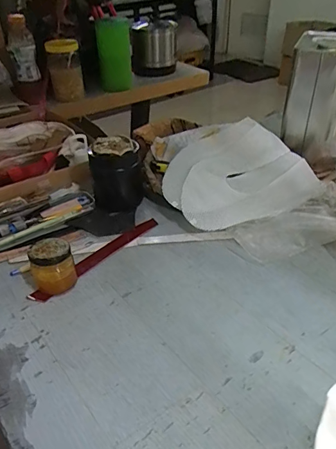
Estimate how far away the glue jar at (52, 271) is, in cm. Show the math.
Opposite edges: (45, 239), (59, 295)
True span ≈ 8.5 cm
Span in pixels = √((59 - 45)² + (295 - 239)²) = 58 px
Focal length ≈ 400 px
Depth = focal length · true span / span in pixels = 400 · 8.5 / 58 = 58.6 cm
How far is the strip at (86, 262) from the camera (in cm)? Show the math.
Opposite edges: (33, 300), (155, 220)
True span ≈ 23.8 cm
Span in pixels = √((155 - 33)² + (300 - 220)²) = 146 px
Depth = focal length · true span / span in pixels = 400 · 23.8 / 146 = 65.2 cm
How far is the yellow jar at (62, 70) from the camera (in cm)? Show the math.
Opposite edges: (60, 38), (69, 102)
True span ≈ 17.7 cm
Span in pixels = √((69 - 60)² + (102 - 38)²) = 65 px
Depth = focal length · true span / span in pixels = 400 · 17.7 / 65 = 108.9 cm
